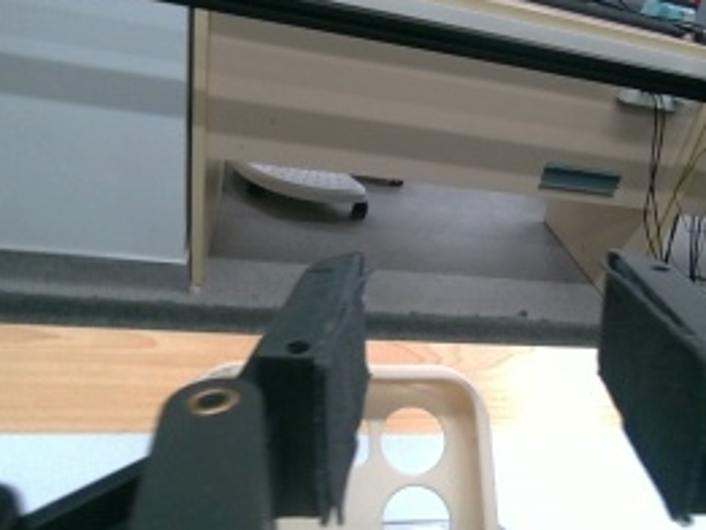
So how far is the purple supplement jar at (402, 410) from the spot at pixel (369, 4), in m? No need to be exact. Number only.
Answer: not in frame
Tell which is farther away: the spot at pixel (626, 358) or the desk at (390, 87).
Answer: desk at (390, 87)
